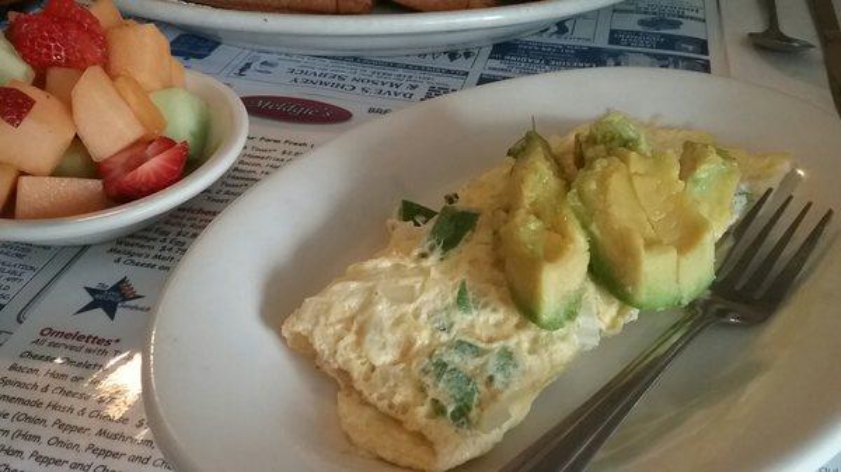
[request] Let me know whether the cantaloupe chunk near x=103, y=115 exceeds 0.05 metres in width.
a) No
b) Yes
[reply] a
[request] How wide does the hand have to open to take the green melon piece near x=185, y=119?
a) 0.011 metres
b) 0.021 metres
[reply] b
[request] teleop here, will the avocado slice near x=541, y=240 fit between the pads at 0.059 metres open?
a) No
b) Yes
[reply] b
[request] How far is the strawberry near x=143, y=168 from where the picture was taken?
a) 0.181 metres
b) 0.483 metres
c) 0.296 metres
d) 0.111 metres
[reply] b
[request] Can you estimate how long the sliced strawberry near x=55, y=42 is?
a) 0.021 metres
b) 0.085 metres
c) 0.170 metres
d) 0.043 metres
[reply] d
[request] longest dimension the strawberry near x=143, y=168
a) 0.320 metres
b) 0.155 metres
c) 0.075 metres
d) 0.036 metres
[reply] d
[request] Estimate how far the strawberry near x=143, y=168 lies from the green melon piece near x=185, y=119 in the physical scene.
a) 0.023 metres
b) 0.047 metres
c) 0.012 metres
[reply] b
